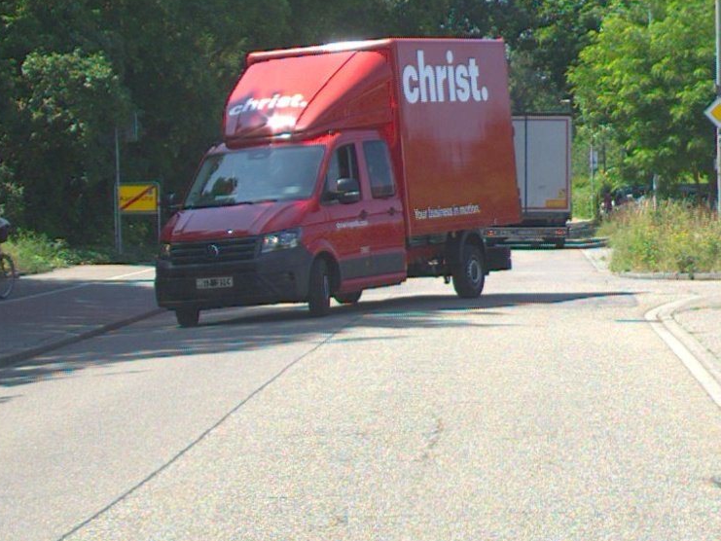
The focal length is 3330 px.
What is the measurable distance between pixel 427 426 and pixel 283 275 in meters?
18.5

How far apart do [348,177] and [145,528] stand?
25197 mm

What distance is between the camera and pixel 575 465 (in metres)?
18.4

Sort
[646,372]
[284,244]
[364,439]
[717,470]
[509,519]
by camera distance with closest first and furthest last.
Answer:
[509,519]
[717,470]
[364,439]
[646,372]
[284,244]

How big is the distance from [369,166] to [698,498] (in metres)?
25.0

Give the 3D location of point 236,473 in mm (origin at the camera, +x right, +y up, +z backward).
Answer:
(-660, -1080, -17954)

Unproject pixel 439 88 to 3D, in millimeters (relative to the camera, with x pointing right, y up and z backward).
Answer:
(1000, 2307, -42408)

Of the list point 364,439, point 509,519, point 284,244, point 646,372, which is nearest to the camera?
point 509,519

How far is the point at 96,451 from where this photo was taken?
1996cm

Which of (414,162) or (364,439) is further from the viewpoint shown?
(414,162)

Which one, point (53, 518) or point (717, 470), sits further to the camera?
point (717, 470)

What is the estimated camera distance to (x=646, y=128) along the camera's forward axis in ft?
255

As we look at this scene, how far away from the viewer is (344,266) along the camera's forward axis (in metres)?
39.7

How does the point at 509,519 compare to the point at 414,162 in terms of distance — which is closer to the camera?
the point at 509,519

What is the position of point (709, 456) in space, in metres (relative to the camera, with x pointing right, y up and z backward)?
(2.02, -1.07, -19.27)

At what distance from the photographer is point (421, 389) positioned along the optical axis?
80.7ft

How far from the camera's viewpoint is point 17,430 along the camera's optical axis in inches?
874

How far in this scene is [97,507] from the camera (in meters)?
16.4

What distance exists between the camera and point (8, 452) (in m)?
20.3

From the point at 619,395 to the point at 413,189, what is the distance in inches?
702

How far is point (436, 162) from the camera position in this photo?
4225 centimetres

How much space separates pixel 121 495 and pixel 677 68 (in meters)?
59.2

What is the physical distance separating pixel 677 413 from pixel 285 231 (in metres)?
17.5
